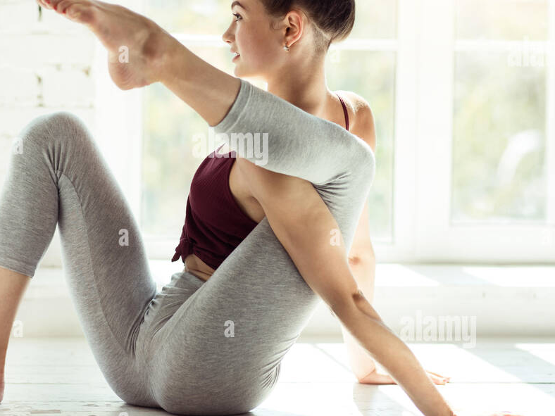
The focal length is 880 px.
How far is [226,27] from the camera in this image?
9.73 feet

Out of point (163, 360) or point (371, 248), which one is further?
point (371, 248)

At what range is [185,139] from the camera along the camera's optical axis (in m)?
2.98

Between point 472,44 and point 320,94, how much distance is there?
144 centimetres

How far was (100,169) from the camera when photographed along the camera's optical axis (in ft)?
5.77

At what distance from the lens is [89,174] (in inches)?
68.5

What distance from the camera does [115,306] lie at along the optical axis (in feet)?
5.80

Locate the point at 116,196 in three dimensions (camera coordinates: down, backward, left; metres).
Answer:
(-0.02, -1.78, 0.33)

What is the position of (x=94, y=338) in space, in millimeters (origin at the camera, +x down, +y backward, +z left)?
(267, -1789, 374)

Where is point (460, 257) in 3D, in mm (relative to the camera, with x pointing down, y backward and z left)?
(170, -3106, -635)

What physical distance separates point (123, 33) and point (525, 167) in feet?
6.96

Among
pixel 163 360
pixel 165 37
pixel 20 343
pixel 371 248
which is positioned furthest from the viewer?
pixel 20 343

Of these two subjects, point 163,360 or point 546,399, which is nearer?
point 163,360

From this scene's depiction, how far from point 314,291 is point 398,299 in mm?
1090

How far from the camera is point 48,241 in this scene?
174cm

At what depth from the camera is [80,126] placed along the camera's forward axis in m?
1.75

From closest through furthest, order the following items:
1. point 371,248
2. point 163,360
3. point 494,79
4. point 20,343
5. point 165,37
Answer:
point 165,37 < point 163,360 < point 371,248 < point 20,343 < point 494,79

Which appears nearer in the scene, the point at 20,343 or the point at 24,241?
the point at 24,241

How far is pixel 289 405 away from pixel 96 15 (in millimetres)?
1028

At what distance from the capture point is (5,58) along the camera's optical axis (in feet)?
8.99

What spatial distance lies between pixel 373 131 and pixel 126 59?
0.88m

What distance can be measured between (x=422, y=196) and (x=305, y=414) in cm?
132

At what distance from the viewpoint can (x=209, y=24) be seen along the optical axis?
2950 mm
